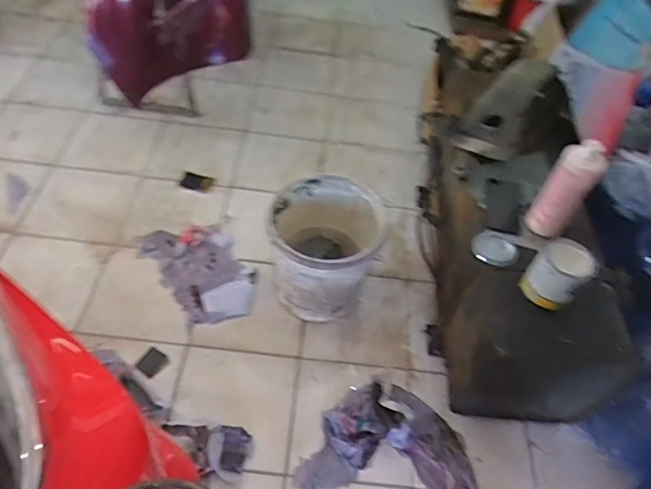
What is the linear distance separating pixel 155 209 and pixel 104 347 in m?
0.461

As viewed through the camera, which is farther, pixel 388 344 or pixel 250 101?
pixel 250 101

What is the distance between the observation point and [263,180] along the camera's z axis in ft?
6.415

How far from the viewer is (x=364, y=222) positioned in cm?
141.5

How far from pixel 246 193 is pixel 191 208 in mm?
191

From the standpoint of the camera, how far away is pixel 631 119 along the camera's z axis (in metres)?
1.654

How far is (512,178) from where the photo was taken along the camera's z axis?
1.333m

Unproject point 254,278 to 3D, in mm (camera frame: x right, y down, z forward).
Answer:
(-210, 101, 1506)

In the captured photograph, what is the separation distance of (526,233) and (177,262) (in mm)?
964

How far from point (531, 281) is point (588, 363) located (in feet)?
0.730

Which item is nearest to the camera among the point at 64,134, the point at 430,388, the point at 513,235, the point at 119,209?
the point at 513,235

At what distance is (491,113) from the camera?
1.355m

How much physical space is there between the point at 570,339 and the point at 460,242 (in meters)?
0.386

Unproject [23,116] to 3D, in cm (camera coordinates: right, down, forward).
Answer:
(-109.4, -46.2, 185.6)

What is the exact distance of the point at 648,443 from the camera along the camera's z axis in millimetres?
1144

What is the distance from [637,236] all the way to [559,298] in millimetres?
486

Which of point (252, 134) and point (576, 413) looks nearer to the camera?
point (576, 413)

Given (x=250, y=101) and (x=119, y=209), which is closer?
(x=119, y=209)

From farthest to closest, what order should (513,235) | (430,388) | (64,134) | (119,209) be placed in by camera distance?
(64,134) > (119,209) > (430,388) > (513,235)

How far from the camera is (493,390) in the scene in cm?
121.4

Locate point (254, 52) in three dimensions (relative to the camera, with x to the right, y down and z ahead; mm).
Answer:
(-308, -839, 2238)

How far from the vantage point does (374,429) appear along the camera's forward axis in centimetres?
122.5

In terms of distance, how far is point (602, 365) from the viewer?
1.067 m
